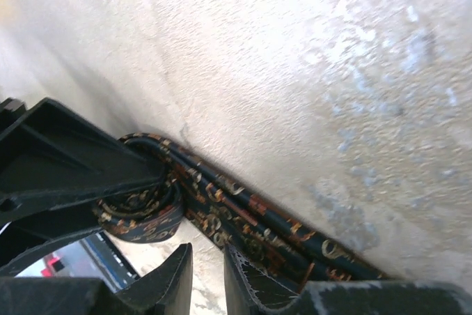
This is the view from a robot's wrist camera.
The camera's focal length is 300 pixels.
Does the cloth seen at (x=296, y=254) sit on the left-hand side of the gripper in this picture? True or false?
false
